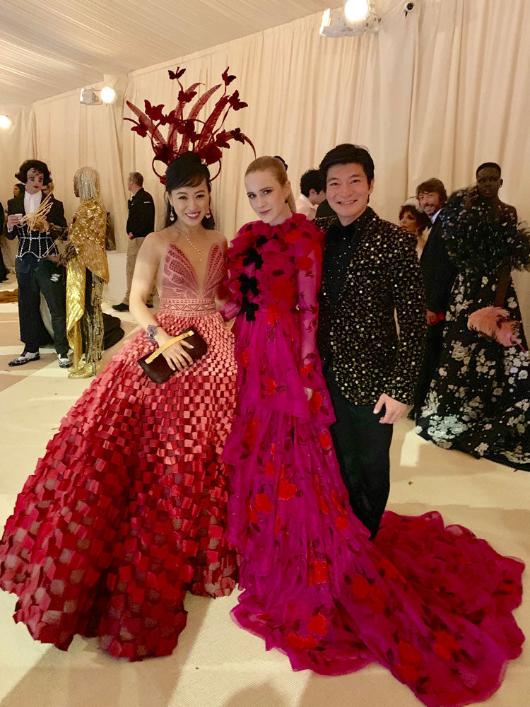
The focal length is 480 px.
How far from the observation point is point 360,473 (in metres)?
1.66

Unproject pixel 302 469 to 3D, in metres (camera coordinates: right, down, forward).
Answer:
(0.13, 0.38, 1.58)

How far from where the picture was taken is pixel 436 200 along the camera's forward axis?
3.20 meters

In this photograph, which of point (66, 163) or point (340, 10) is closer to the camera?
point (340, 10)

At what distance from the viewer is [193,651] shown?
4.94 feet

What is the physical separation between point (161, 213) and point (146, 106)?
511 cm

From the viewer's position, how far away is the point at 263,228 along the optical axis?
1.57m

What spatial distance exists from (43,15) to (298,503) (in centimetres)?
553

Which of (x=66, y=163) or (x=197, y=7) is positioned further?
(x=66, y=163)

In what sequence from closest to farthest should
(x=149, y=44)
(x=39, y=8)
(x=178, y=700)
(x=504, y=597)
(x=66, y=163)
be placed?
(x=178, y=700)
(x=504, y=597)
(x=39, y=8)
(x=149, y=44)
(x=66, y=163)

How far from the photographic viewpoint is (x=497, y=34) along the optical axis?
3.37 metres

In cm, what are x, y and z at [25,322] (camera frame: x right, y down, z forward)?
(-220, -29, 439)

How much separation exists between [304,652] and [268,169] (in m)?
1.49

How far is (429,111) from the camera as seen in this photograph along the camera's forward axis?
12.2 ft

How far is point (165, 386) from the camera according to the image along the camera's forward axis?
1803mm

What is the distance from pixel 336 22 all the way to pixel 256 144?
1.58 m

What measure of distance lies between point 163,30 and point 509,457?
532cm

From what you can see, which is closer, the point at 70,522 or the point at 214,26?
the point at 70,522

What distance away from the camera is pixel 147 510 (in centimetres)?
168

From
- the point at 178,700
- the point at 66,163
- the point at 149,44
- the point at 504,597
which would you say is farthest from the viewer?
the point at 66,163

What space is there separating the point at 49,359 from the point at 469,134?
404cm

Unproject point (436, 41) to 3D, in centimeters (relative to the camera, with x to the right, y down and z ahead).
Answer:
(131, -239, 366)

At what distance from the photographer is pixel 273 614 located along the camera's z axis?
1593 mm
